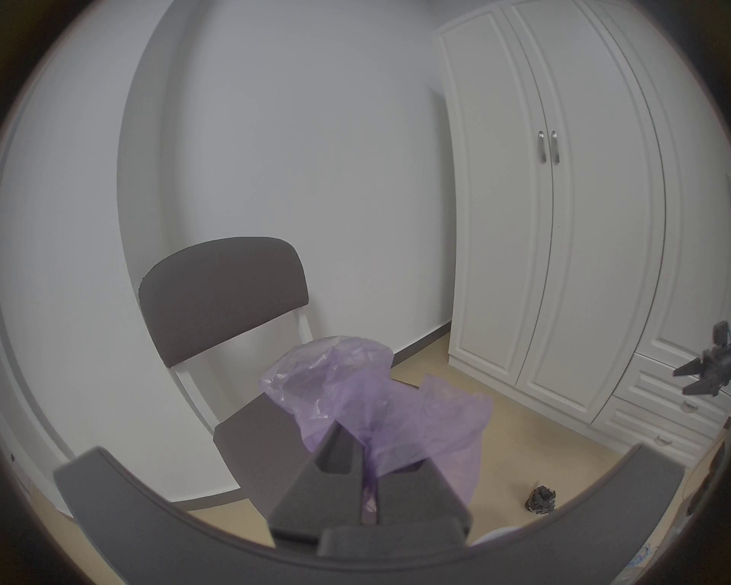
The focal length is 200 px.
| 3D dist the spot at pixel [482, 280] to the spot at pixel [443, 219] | 48.2 cm. |
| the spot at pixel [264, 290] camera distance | 42.9 cm. |
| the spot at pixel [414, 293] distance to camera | 106.2 cm. |
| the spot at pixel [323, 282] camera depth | 75.6 cm. |
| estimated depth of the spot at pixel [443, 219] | 106.9 cm. |
